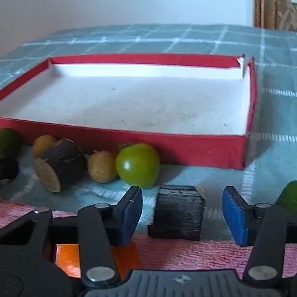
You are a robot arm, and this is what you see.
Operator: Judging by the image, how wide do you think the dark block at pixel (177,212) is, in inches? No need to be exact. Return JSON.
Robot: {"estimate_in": 1}
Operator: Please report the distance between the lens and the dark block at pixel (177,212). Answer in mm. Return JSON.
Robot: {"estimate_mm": 154}
